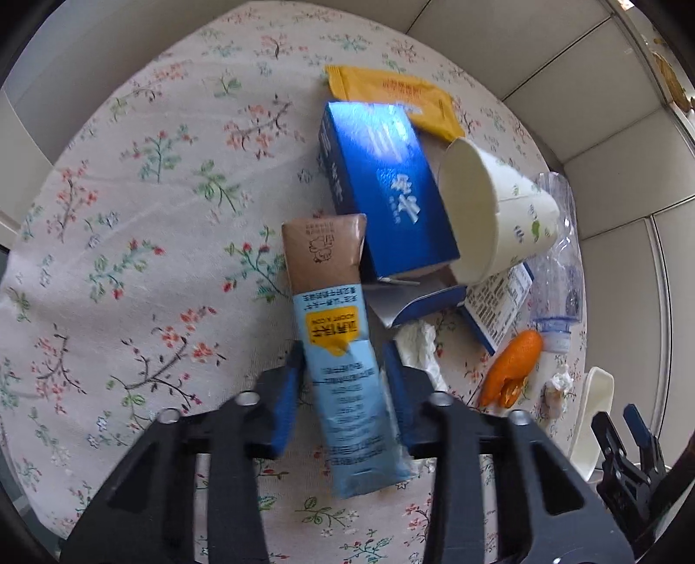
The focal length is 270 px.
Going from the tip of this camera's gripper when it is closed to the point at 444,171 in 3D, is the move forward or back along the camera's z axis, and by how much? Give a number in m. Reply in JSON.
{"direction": "forward", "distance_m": 0.026}

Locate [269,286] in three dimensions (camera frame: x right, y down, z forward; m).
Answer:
(-0.041, 0.001, 0.138)

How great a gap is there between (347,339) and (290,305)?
5.8 cm

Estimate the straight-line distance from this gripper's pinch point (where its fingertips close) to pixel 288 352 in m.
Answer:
0.031

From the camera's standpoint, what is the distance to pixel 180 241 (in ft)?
0.412

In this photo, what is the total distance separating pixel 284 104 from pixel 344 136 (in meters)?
0.077

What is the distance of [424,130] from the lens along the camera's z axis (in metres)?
0.179

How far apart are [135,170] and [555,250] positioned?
0.330 meters

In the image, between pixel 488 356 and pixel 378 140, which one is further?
pixel 488 356

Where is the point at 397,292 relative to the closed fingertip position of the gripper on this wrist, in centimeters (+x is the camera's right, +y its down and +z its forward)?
(2.5, -3.0, 0.3)

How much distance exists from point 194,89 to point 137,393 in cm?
21.0

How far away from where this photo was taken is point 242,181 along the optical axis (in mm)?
144

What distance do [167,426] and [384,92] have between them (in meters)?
0.239

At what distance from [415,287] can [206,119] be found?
0.175m

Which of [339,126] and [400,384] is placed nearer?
[400,384]

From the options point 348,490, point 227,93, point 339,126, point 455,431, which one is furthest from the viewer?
point 227,93

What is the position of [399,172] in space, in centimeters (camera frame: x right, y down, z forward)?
(2.8, -5.9, 13.2)

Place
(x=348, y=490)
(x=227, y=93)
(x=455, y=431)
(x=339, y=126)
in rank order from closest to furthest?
(x=455, y=431), (x=348, y=490), (x=339, y=126), (x=227, y=93)

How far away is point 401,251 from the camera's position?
125mm

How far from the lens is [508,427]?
63 mm

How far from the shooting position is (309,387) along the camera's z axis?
0.136 meters

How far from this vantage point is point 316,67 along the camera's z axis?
17.2 centimetres

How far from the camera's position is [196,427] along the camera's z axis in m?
0.066

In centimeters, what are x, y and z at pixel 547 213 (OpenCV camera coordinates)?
(12.9, -4.6, 13.3)

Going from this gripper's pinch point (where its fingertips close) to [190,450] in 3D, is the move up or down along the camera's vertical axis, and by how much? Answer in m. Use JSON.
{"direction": "down", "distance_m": 0.017}

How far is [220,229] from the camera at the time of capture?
0.442 feet

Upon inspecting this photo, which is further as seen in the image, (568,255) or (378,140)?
(568,255)
